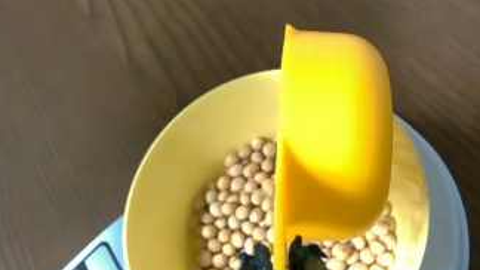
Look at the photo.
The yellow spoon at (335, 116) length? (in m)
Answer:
0.049m.
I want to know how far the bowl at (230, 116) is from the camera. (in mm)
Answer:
222mm.
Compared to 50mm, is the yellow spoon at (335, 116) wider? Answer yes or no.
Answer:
No.
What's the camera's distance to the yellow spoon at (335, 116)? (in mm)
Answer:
108mm.
